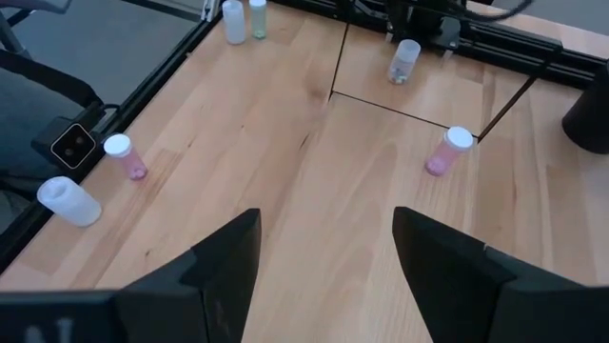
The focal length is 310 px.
forward distance from fingertips along the gripper's pointing direction to the small bottle @ (409, 48): 394 millimeters
left or right from the fingertips to the pink bottle @ (458, 142): Right
side shift to align with the small bottle @ (409, 48): Right by 145 millimeters
